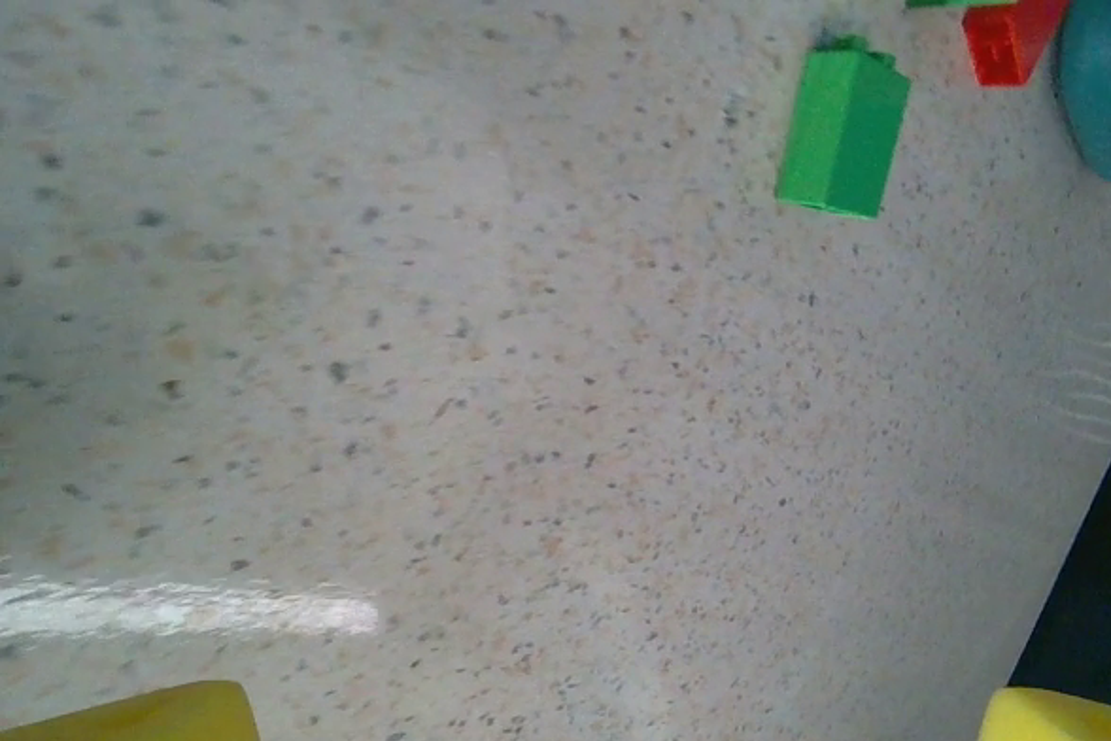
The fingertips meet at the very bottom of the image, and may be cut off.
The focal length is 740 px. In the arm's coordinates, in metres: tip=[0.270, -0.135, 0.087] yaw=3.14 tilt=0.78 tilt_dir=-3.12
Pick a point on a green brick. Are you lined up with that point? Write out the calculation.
Green brick: pixel (845, 131)
Where the gripper would land if lowered vertically: (336, 502)
Error right in the picture ≈ 0.142 m
Error up in the picture ≈ 0.062 m
Picture right, in the arm's axes = (cos(yaw), sin(yaw)) = (cos(3.14), sin(3.14)) = (-1.000, 0.002)
Picture up, in the arm's axes = (-sin(yaw), cos(yaw)) = (-0.002, -1.000)
Move = error right × picture right + error up × picture up = 0.142 × (-1.000, 0.002) + 0.062 × (-0.002, -1.000) = (-0.142, -0.062) m
Goal = tip + move = (0.270, -0.135) + (-0.142, -0.062) = (0.128, -0.197) m
Length of the move = √((-0.142)² + (-0.062)²) = 0.155 m
Lined up (within 0.02 m)? 0.155 ≥ 0.02, so no
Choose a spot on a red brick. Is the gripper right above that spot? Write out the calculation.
Red brick: pixel (1009, 38)
Where the gripper would land if lowered vertically: (336, 502)
Error right in the picture ≈ 0.239 m
Error up in the picture ≈ 0.087 m
Picture right, in the arm's axes = (cos(yaw), sin(yaw)) = (cos(3.14), sin(3.14)) = (-1.000, 0.002)
Picture up, in the arm's axes = (-sin(yaw), cos(yaw)) = (-0.002, -1.000)
Move = error right × picture right + error up × picture up = 0.239 × (-1.000, 0.002) + 0.087 × (-0.002, -1.000) = (-0.239, -0.087) m
Goal = tip + move = (0.270, -0.135) + (-0.239, -0.087) = (0.031, -0.222) m
Length of the move = √((-0.239)² + (-0.087)²) = 0.254 m
Lined up (within 0.02 m)? 0.254 ≥ 0.02, so no
